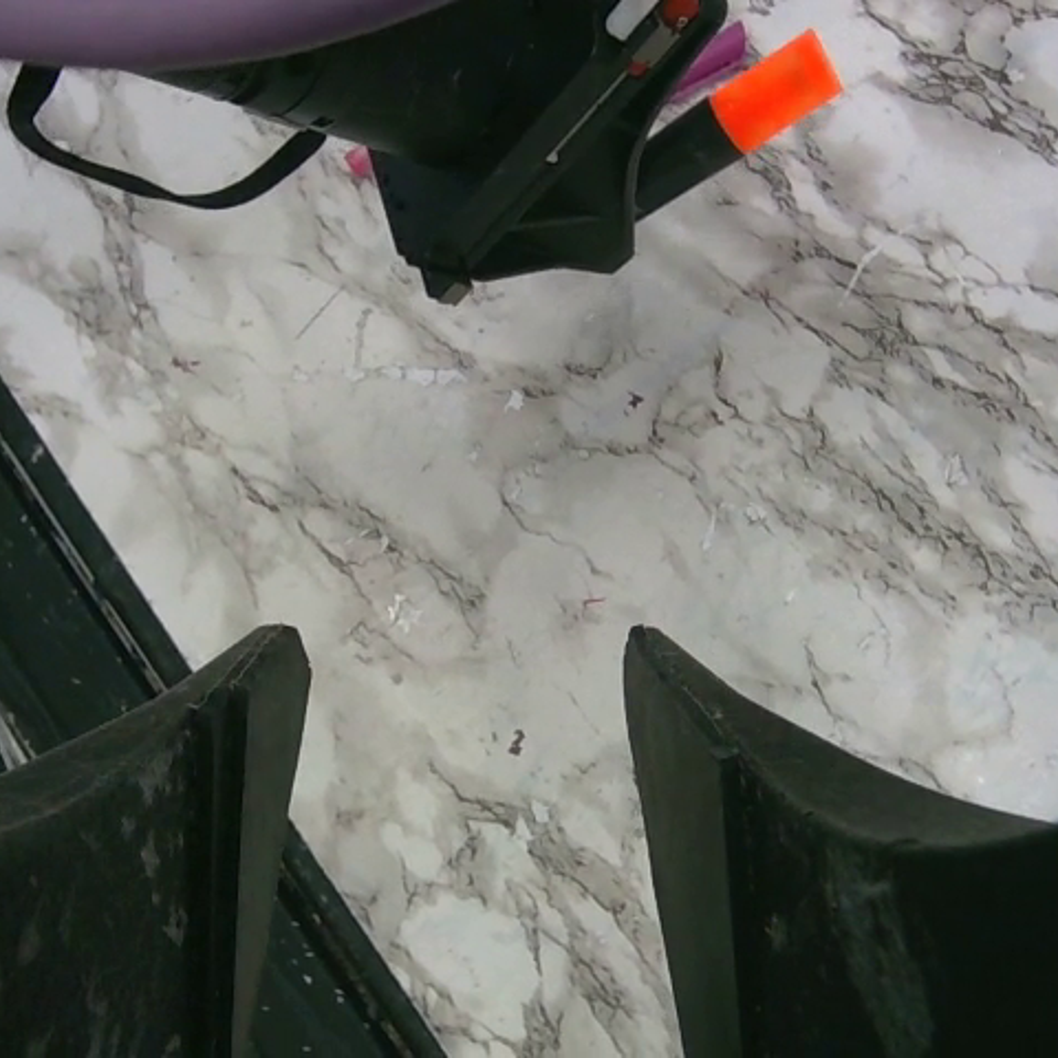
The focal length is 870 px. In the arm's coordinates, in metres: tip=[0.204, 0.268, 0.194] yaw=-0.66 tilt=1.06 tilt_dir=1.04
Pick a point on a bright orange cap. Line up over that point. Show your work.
Bright orange cap: at (792, 82)
Spot straight below the gripper: (598, 670)
Gap right in the picture ≈ 0.075 m
Gap up in the picture ≈ 0.164 m
Picture right, in the arm's axes = (cos(yaw), sin(yaw)) = (cos(-0.66), sin(-0.66)) = (0.790, -0.613)
Picture up, in the arm's axes = (-sin(yaw), cos(yaw)) = (0.613, 0.790)
Move = gap right * picture right + gap up * picture up = 0.075 * (0.790, -0.613) + 0.164 * (0.613, 0.790) = (0.160, 0.084) m
Target = tip + move = (0.204, 0.268) + (0.160, 0.084) = (0.364, 0.352) m
Length of the move = sqrt(0.160^2 + 0.084^2) = 0.181 m
Lined up already (within 0.02 m)? 0.181 >= 0.02, so no
